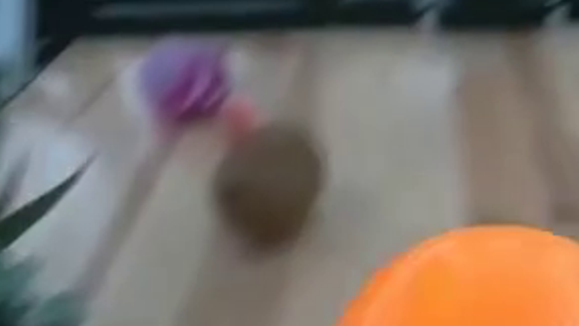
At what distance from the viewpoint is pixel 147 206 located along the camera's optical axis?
38.8 centimetres

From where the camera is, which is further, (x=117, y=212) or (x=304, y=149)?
(x=117, y=212)

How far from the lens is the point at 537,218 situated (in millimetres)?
324

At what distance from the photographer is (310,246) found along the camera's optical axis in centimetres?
33.3

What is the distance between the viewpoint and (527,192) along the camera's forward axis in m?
0.345

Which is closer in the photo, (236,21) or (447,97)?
(447,97)

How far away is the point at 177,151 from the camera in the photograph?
0.437 m

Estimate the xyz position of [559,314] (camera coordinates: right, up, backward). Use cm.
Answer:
(3.0, -1.7, -6.8)

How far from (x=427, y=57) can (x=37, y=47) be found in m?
0.326

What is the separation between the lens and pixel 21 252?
366 mm

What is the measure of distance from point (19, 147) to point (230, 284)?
217 mm

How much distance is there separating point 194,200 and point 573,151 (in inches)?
8.84

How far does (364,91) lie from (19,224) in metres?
0.275

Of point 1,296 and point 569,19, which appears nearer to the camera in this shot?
point 1,296

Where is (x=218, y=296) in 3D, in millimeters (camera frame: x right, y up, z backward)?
(-32, -63, -312)

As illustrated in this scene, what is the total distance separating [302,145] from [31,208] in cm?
12.8

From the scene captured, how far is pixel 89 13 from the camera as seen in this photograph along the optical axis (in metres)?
0.625

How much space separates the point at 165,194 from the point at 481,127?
197 mm

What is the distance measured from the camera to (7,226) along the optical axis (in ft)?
0.842

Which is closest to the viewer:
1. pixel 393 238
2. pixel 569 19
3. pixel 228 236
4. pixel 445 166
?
pixel 393 238

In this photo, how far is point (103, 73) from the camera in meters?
0.561

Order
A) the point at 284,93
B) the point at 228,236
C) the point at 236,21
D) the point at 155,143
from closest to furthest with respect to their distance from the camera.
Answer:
the point at 228,236
the point at 155,143
the point at 284,93
the point at 236,21

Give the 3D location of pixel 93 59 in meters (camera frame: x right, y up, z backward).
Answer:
(-0.153, 0.081, -0.588)
